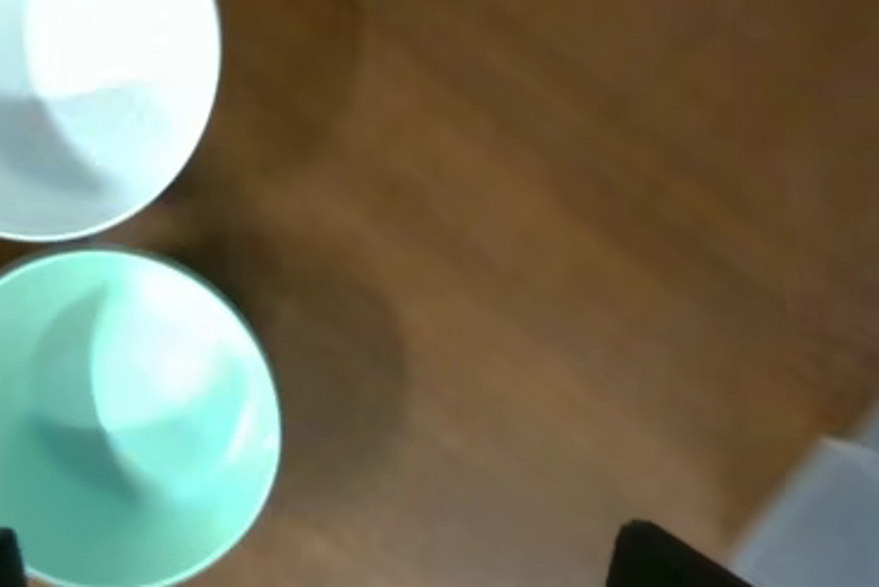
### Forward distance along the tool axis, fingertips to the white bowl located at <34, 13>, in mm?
232

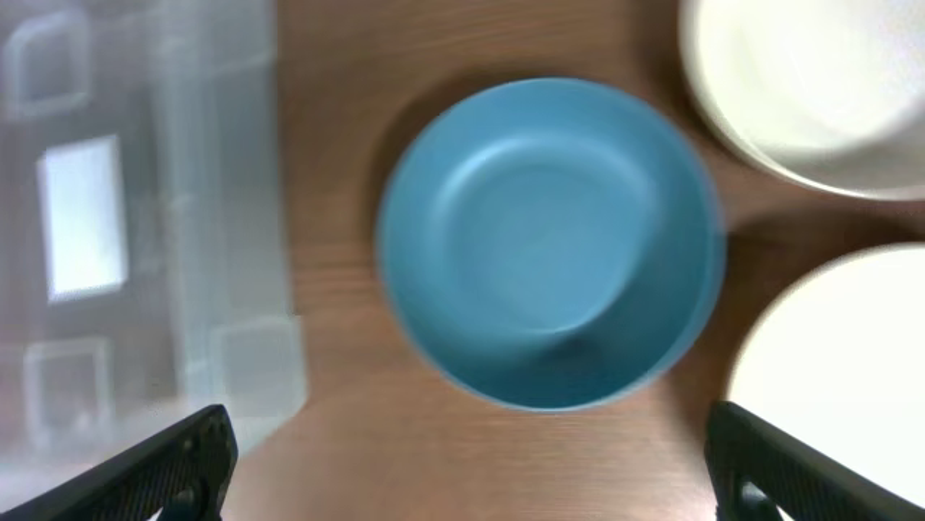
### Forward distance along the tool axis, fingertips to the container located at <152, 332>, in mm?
243

